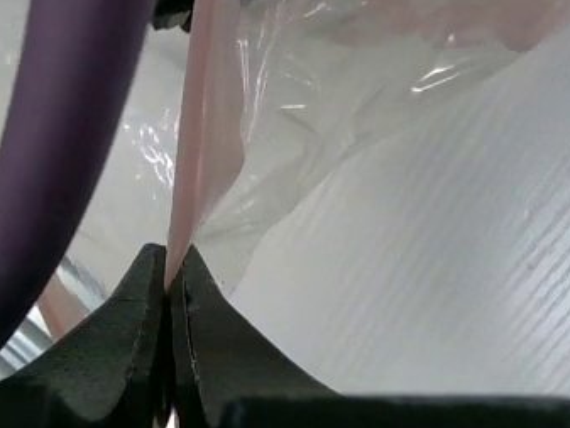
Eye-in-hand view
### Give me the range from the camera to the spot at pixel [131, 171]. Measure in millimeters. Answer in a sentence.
From the viewpoint of this photo, the spot at pixel [131, 171] is 324 millimeters away.

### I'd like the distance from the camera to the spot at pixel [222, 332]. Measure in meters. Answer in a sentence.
The spot at pixel [222, 332] has a depth from the camera of 0.096 meters.

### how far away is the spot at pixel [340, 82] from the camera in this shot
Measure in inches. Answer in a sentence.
The estimated depth of the spot at pixel [340, 82] from the camera is 11.5 inches.

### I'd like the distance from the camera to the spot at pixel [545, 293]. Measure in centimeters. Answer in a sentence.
The z-distance from the camera to the spot at pixel [545, 293] is 28.4 centimeters.

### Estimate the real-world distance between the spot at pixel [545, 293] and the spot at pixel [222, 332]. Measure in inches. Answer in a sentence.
A string stretched from the spot at pixel [545, 293] to the spot at pixel [222, 332] would measure 8.6 inches.

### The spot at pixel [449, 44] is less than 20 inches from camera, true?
Yep

